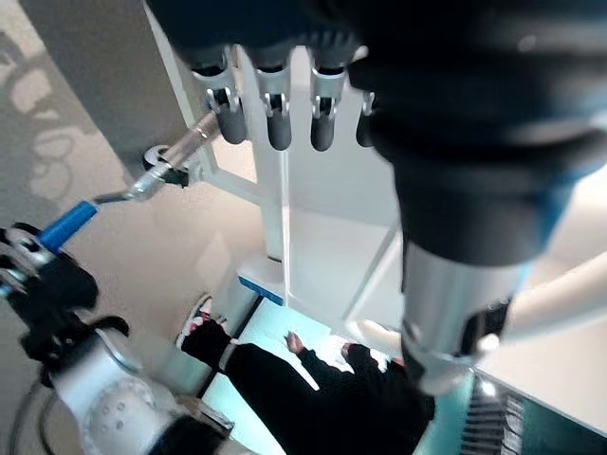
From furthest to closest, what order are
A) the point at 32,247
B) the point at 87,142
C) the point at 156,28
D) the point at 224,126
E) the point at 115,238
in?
the point at 115,238
the point at 87,142
the point at 156,28
the point at 32,247
the point at 224,126

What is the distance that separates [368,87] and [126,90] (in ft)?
2.23

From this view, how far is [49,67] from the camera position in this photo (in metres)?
0.47

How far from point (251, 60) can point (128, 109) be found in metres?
0.62

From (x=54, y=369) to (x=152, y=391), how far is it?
0.08 meters

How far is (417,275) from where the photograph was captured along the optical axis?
87mm

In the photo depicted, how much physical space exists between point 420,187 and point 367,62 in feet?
0.09

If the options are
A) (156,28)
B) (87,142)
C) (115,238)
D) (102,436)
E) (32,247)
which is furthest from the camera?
(115,238)

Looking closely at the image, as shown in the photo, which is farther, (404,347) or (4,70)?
(4,70)

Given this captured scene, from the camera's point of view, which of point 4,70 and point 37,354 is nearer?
point 37,354

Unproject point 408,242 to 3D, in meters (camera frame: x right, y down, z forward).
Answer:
(0.027, -0.001, 0.083)

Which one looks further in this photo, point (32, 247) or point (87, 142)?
point (87, 142)

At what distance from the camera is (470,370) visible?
0.11m

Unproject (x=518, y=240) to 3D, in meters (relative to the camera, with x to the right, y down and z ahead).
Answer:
(0.045, -0.001, 0.064)

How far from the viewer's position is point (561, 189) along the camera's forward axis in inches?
2.21

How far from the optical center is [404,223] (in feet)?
0.26

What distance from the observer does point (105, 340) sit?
0.26 meters

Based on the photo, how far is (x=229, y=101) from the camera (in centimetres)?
13.4

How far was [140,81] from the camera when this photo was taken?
1.912ft

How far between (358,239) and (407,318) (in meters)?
0.21

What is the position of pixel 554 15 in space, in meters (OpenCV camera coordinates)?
(0.033, -0.032, 0.040)

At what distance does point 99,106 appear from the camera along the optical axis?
54.8cm

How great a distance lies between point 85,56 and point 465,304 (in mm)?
678
